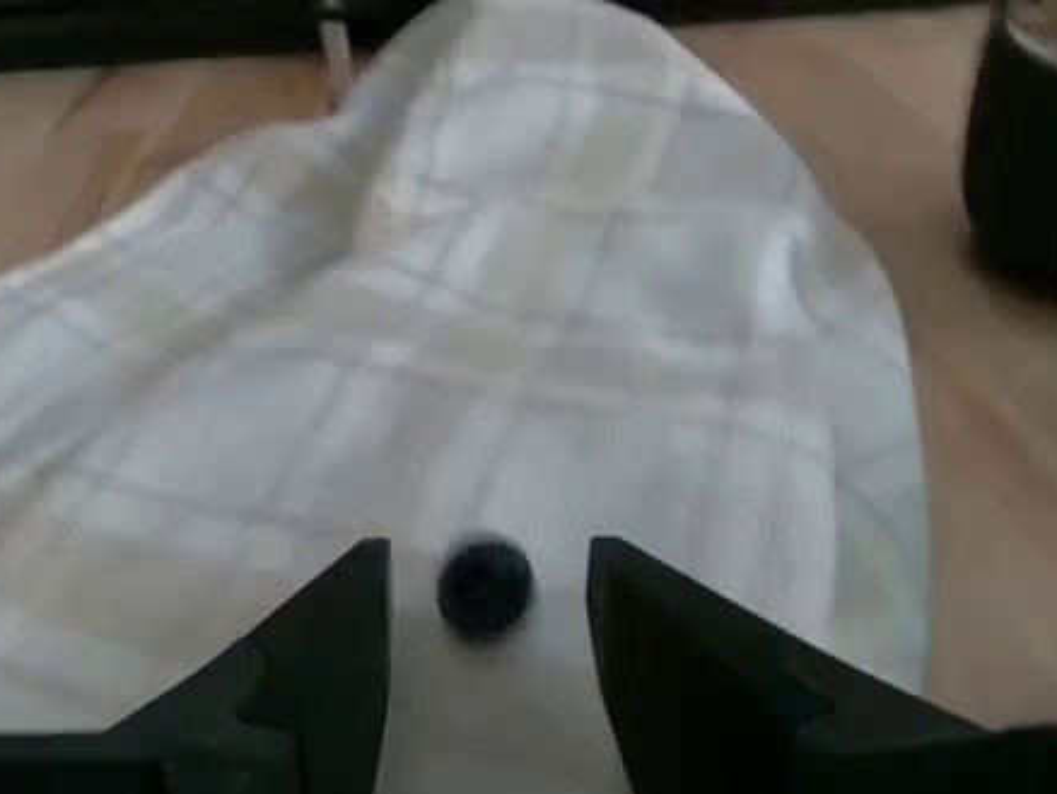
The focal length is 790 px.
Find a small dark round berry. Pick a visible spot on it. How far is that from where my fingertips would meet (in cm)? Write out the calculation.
Where the fingertips would meet: at (502, 570), depth ≈ 10.9 cm
Small dark round berry: at (488, 575), depth ≈ 11.7 cm
Ahead = object depth - fingertip depth = 11.7 - 10.9 = 0.8 cm
Right of the fingertips ≈ -0.1 cm
Down from the fingertips ≈ 0.2 cm
Total distance = √(ahead² + right² + down²) = √(0.8² + (-0.1)² + 0.2²) = 0.8 cm
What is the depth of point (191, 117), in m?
0.342
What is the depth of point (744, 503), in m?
0.126
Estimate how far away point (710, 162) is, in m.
0.230
